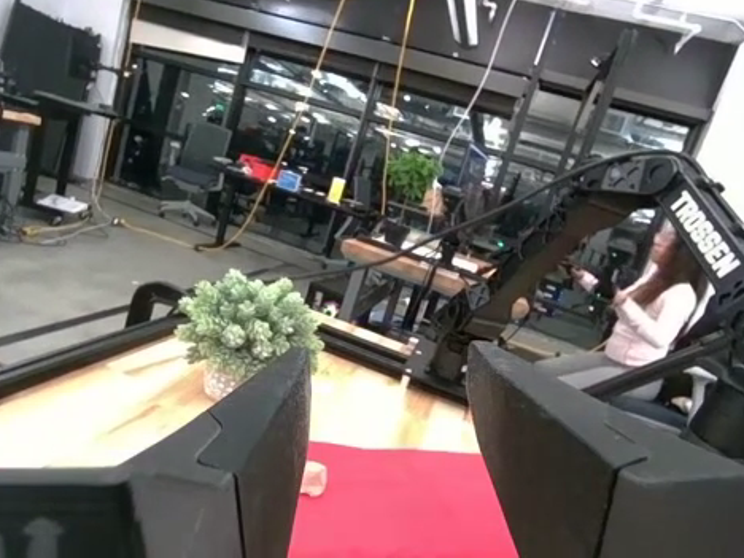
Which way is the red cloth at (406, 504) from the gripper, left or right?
Right, I think.
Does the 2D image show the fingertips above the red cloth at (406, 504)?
Yes.
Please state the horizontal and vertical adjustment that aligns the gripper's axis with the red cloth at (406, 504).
It's 5.0 cm right and 30.2 cm down.
